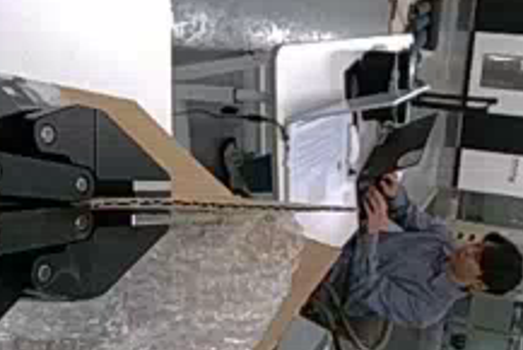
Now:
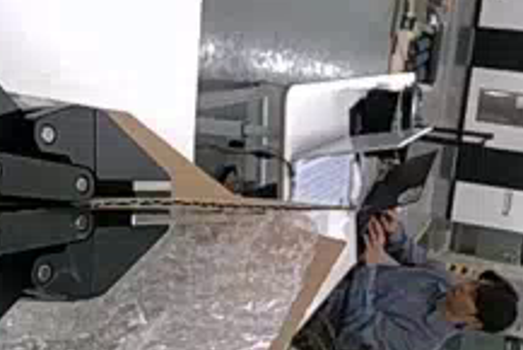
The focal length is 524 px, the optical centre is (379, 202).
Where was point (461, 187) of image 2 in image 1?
[466, 154]
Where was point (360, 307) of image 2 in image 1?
[364, 275]
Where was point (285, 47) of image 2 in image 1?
[281, 15]
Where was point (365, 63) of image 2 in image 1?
[363, 29]
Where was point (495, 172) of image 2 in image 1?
[500, 138]
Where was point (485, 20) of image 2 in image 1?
out of view
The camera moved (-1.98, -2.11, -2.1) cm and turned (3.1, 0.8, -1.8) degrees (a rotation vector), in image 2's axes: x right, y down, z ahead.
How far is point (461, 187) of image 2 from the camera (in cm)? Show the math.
Match in image 1: (466, 154)
Lens distortion: small
With the camera's turn undone = (466, 154) rotated by (-3.1, -0.8, 1.8) degrees = (459, 185)
Parallax in x = 459 - 461 = -2 px, too small to triangulate
Depth by eye ≈ 1008.3 cm
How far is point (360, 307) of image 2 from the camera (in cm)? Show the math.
Match in image 1: (364, 275)
Lens distortion: small
With the camera's turn undone = (364, 275) rotated by (-3.1, -0.8, 1.8) degrees = (354, 304)
Parallax in x = 354 - 360 = -6 px, too small to triangulate
Depth by eye ≈ 184.7 cm
